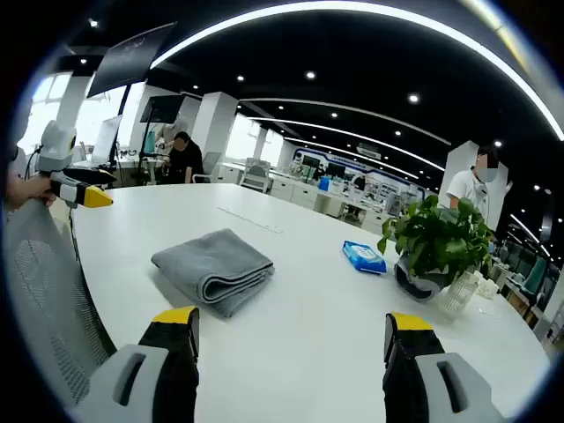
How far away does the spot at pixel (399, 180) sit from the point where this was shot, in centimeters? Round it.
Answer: about 529 centimeters
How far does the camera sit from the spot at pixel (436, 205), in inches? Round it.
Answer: about 17 inches
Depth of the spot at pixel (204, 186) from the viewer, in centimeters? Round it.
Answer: about 108 centimeters
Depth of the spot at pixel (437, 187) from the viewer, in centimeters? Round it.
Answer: about 480 centimeters
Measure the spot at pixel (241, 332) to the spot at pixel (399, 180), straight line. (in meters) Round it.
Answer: about 6.51 meters
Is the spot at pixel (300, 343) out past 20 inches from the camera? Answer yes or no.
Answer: no
